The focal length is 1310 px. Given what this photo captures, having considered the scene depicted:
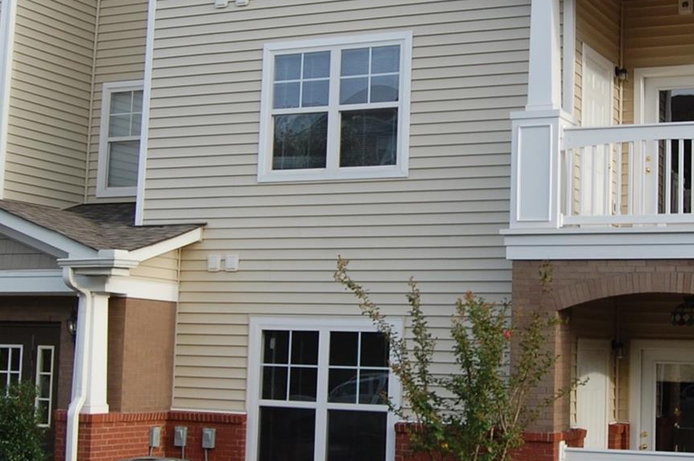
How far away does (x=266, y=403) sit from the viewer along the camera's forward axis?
52.1 feet

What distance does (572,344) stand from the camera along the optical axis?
13817 mm

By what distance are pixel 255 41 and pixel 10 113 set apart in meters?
3.79

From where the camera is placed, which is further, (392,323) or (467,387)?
(392,323)

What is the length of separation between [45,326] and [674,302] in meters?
7.64

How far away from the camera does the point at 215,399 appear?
16.1 metres

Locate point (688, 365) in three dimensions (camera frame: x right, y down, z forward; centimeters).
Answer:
(402, 160, 1523)

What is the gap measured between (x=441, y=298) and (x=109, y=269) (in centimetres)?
378

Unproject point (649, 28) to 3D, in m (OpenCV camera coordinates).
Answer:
(3.63, -2.43, 15.47)

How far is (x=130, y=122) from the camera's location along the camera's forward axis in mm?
19100

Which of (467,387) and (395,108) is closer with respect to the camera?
(467,387)

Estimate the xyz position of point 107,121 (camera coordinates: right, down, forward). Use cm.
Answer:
(-339, -157, 1915)

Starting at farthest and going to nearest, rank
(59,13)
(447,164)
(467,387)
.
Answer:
1. (59,13)
2. (447,164)
3. (467,387)

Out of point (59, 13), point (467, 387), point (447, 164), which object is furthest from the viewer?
point (59, 13)

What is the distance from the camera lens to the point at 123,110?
19.2 m

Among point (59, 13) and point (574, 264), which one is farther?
point (59, 13)

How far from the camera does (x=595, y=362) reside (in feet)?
48.6

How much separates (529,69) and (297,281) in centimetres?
388

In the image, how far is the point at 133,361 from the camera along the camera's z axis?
15817mm

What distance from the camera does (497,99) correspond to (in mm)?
14693

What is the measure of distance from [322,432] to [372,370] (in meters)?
0.95

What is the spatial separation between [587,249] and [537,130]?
4.46 ft

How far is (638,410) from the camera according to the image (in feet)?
50.6
